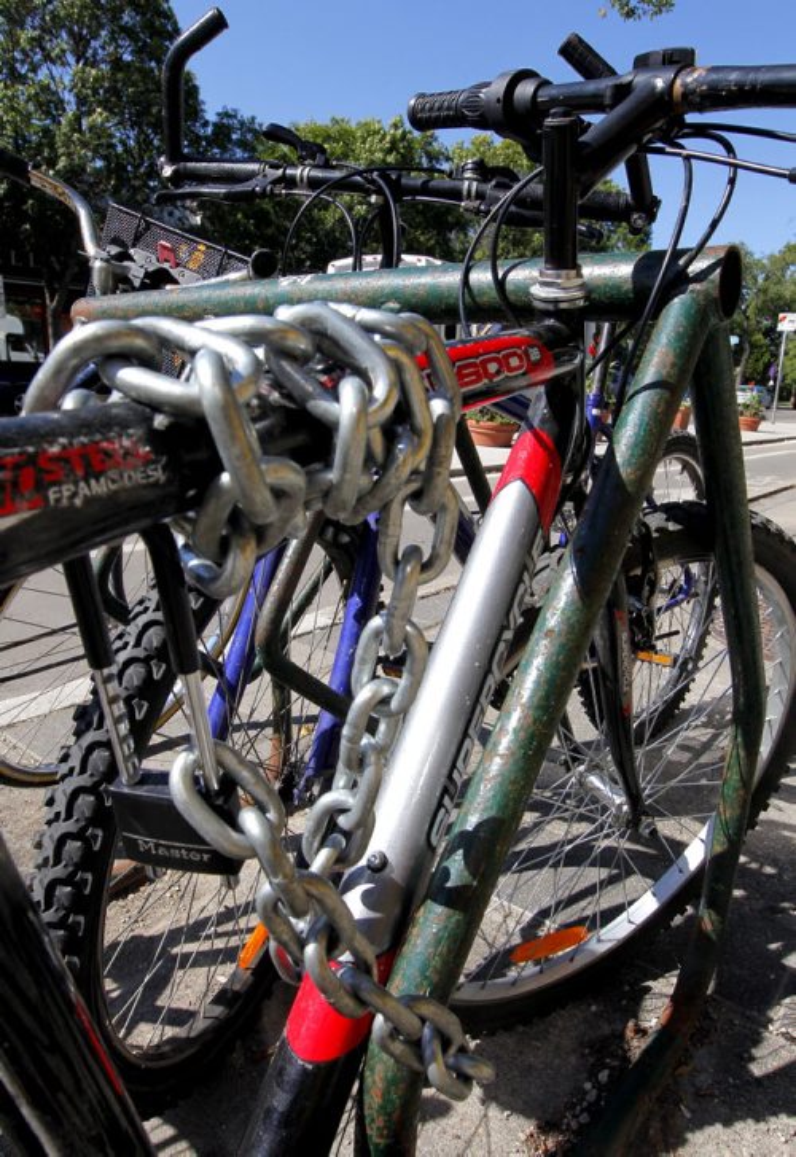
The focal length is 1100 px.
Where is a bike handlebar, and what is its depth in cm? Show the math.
Location: (363, 185)
Endpoints: (172, 175), (631, 204)
Apparent size = sqrt((631 - 172)^2 + (204 - 175)^2) = 460 px
Physical size ≈ 53.9 cm
Distance from the camera = focal length * physical size / apparent size = 1100 * 53.9 / 460 = 128.9 cm
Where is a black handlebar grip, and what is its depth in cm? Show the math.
Location: (449, 109)
Endpoints: (408, 115), (484, 105)
Apparent size = sqrt((484 - 408)^2 + (115 - 105)^2) = 77 px
Physical size ≈ 6.8 cm
Distance from the camera = focal length * physical size / apparent size = 1100 * 6.8 / 77 = 97.1 cm
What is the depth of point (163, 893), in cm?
133.3
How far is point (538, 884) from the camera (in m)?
1.370
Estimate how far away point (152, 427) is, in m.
0.501
